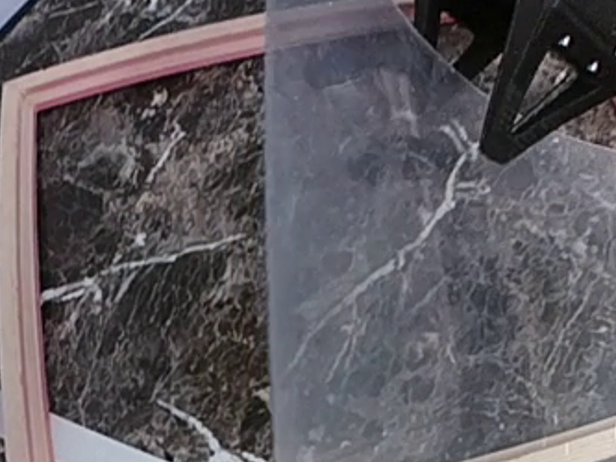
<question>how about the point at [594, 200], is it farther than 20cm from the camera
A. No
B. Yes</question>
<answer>B. Yes</answer>
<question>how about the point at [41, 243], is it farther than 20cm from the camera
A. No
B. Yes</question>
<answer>B. Yes</answer>
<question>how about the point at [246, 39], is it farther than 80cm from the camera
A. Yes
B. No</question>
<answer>B. No</answer>
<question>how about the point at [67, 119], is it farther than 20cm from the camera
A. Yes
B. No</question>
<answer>A. Yes</answer>
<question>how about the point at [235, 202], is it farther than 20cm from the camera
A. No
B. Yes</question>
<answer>B. Yes</answer>
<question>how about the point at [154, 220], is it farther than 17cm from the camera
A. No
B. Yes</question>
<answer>B. Yes</answer>
